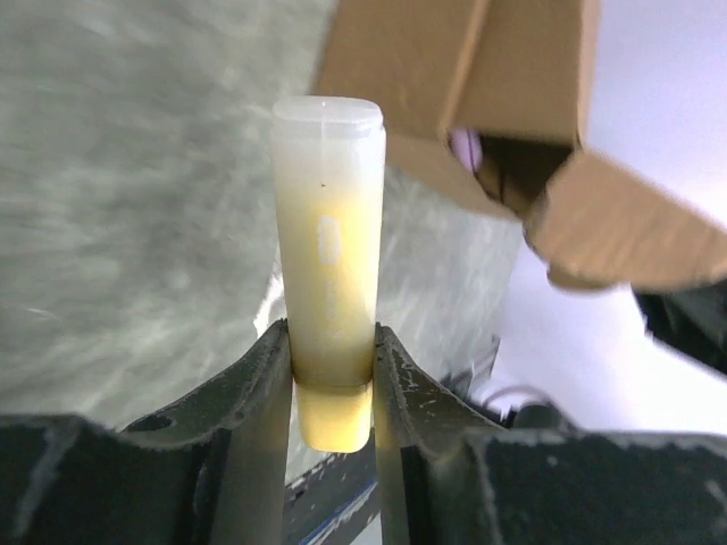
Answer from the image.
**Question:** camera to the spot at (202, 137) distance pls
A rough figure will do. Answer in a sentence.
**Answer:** The camera is separated from the spot at (202, 137) by 16 cm.

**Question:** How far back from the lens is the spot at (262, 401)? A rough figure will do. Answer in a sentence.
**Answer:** The estimated depth of the spot at (262, 401) from the camera is 9 cm.

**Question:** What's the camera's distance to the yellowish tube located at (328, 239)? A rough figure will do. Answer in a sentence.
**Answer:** Measured from the camera, the yellowish tube located at (328, 239) is 11 cm away.

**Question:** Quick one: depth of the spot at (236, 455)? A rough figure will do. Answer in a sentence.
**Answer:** The estimated depth of the spot at (236, 455) from the camera is 7 cm.

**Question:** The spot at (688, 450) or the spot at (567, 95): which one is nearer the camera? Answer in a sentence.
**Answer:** Between the spot at (688, 450) and the spot at (567, 95), the lens is nearest to the spot at (688, 450).

